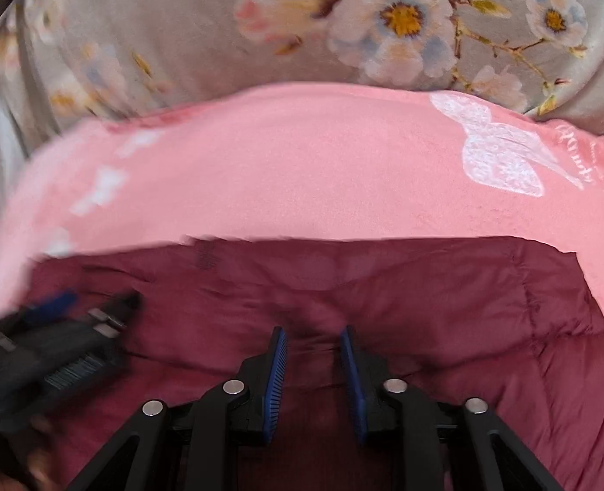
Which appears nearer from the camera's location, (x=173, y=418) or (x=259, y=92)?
(x=173, y=418)

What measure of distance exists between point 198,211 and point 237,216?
0.051 metres

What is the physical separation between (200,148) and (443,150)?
0.324 metres

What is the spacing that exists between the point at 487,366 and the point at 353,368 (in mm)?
60

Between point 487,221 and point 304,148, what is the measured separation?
210 millimetres

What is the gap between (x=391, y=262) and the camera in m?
0.131

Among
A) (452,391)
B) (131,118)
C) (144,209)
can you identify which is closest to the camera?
(452,391)

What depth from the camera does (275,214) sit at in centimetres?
24.3

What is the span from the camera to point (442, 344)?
0.093 meters

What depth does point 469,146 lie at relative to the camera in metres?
0.278

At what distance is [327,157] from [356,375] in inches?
9.71

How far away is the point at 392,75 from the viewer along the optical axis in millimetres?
398

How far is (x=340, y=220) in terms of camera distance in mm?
221

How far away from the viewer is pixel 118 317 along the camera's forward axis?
12.4 cm

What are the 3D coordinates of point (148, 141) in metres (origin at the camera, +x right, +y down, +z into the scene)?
(-0.294, -0.206, 0.431)

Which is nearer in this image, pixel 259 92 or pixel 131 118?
pixel 259 92

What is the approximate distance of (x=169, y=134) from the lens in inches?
16.76

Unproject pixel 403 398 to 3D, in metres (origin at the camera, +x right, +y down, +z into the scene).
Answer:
(0.029, 0.044, 0.065)

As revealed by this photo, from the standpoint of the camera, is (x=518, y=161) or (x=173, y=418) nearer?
(x=173, y=418)

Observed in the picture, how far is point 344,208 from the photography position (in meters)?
0.232

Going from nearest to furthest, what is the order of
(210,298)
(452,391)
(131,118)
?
(452,391), (210,298), (131,118)

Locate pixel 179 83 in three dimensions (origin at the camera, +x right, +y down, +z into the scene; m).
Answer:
(-0.248, -0.330, 0.431)
